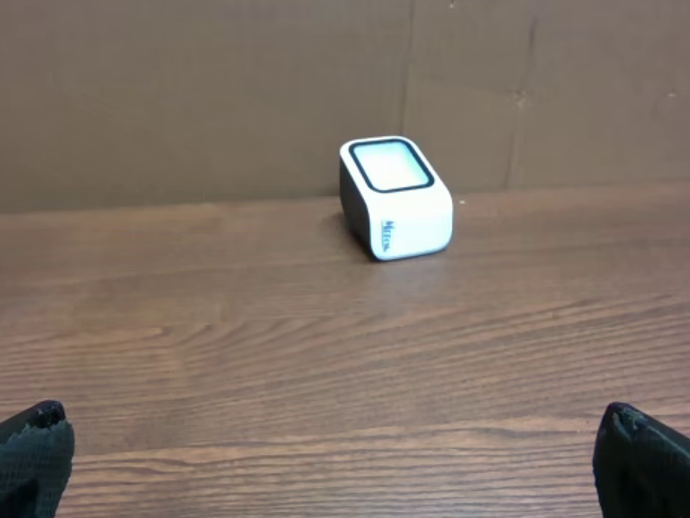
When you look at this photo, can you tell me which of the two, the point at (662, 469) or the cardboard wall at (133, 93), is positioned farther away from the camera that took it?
The cardboard wall at (133, 93).

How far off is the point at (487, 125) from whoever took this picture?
0.617 metres.

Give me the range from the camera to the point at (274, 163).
0.608 metres.

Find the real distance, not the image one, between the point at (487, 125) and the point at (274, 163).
0.270 metres.

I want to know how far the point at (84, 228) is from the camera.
0.544 metres.

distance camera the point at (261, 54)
0.543 metres.

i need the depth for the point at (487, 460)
0.291 metres.

